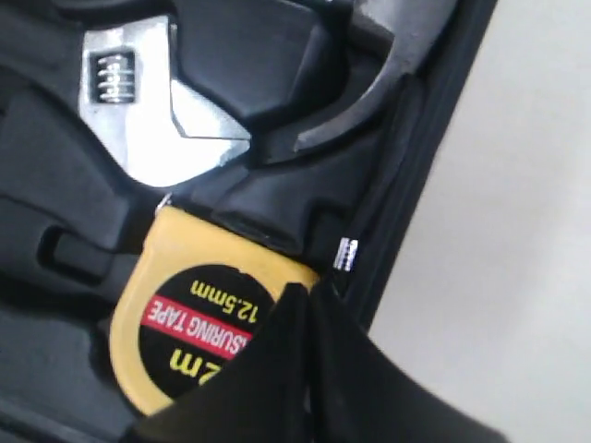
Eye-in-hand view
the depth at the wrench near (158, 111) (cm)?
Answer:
14 centimetres
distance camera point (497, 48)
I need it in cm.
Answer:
16 centimetres
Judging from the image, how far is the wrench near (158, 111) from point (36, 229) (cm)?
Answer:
6 centimetres
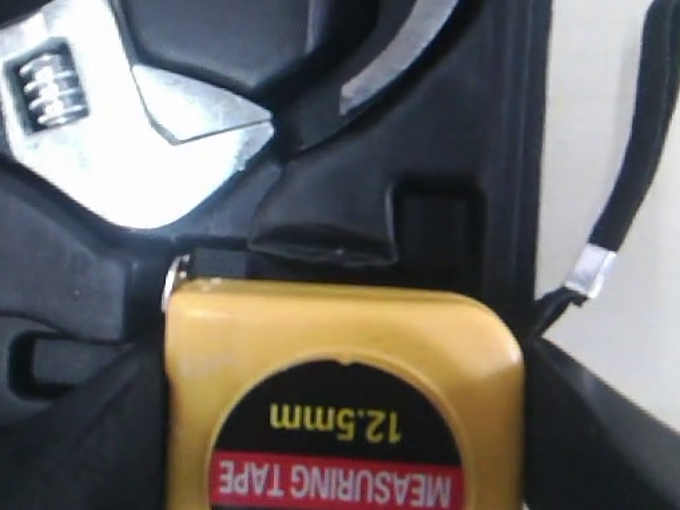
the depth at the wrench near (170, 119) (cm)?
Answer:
13 centimetres
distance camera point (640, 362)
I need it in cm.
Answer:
15 centimetres
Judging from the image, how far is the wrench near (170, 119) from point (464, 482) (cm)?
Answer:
9 centimetres
